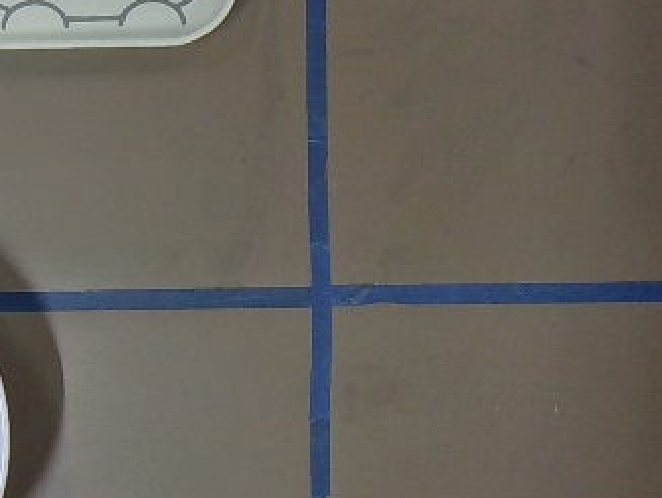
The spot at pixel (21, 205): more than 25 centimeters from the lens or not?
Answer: Yep.
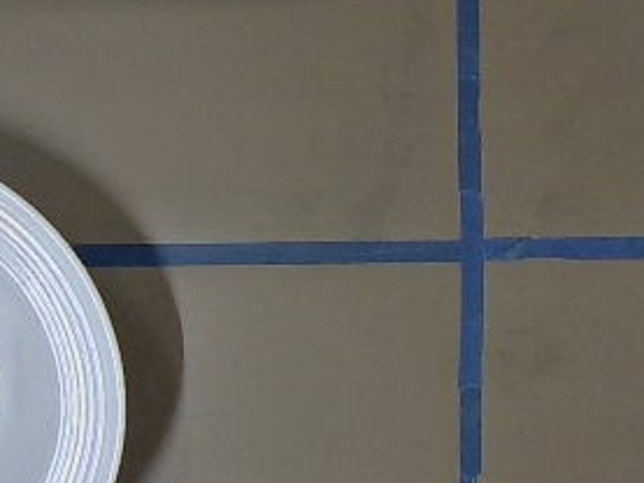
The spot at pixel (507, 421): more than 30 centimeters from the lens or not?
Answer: Yep.
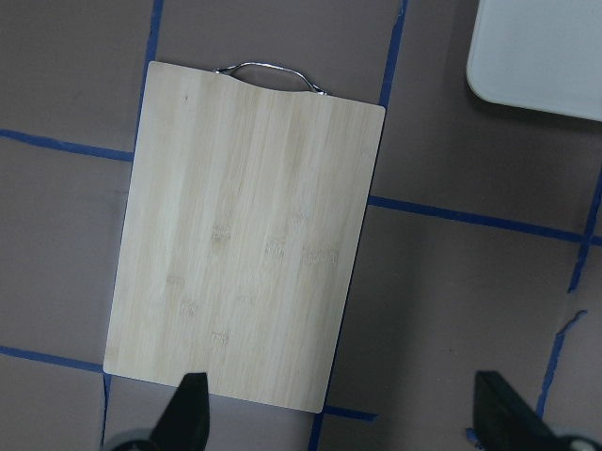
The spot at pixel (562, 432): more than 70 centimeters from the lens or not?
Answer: Nope.
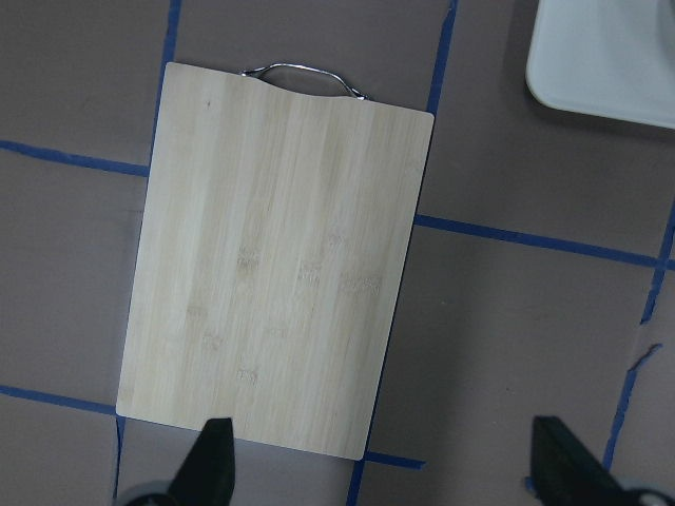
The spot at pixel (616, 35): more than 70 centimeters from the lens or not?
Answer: Nope.
